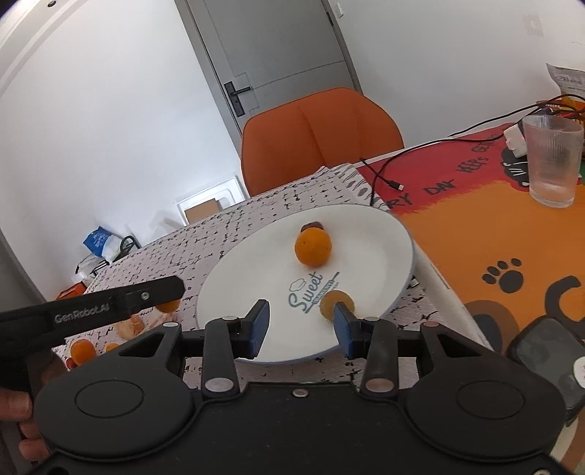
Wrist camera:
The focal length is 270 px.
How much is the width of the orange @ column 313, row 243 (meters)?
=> 0.037
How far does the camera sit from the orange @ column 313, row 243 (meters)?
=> 0.272
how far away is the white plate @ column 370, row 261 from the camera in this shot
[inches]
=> 9.9
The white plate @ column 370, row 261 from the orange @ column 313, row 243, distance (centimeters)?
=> 5.9
